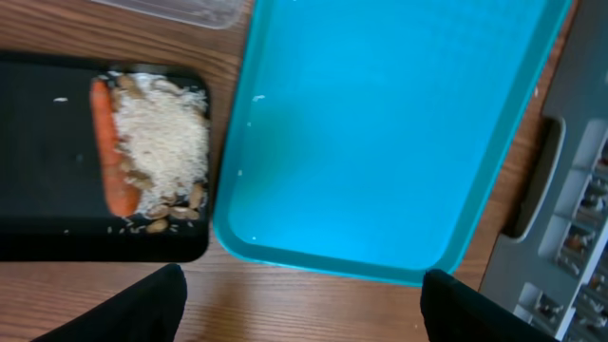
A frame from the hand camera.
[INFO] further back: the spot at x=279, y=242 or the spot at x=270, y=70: spot at x=279, y=242
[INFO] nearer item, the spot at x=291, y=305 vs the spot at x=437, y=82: spot at x=437, y=82
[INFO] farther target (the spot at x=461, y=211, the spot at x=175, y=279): spot at x=461, y=211
